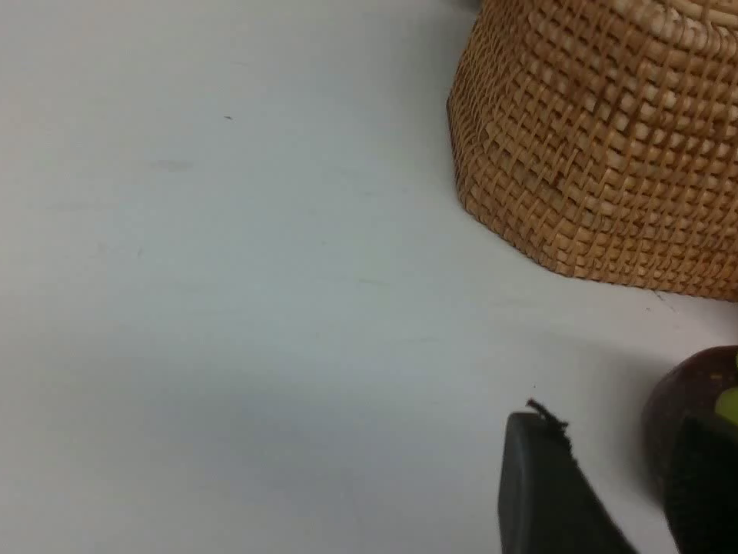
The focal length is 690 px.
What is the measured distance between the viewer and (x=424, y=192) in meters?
0.333

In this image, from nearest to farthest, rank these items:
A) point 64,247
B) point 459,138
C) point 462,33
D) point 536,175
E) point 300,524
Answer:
point 300,524
point 64,247
point 536,175
point 459,138
point 462,33

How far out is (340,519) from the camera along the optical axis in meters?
0.207

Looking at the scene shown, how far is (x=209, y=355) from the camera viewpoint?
0.236 meters

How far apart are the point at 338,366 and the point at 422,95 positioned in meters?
0.207

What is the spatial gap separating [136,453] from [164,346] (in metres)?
0.041

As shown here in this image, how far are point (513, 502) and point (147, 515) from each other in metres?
0.130

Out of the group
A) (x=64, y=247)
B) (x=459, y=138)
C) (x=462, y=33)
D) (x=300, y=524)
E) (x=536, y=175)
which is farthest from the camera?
(x=462, y=33)

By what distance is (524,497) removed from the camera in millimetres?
86

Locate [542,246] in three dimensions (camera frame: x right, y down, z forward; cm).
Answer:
(7.6, -1.3, 30.8)

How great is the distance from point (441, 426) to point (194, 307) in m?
0.097

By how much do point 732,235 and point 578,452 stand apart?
12.3 centimetres

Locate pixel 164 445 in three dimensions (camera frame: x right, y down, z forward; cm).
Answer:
(-6.2, 5.1, 20.9)

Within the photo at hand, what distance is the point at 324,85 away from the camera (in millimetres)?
380

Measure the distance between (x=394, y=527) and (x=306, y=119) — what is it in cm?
21.5

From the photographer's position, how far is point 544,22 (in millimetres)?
272

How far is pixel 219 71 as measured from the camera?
1.197 ft

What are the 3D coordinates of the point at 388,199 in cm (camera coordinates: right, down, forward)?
(0.9, -3.6, 32.2)

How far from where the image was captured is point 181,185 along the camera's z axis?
0.294 metres

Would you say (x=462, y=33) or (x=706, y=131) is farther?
(x=462, y=33)

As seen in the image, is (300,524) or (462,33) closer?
(300,524)

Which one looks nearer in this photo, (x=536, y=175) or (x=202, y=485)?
(x=202, y=485)

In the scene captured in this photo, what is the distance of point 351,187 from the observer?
322mm
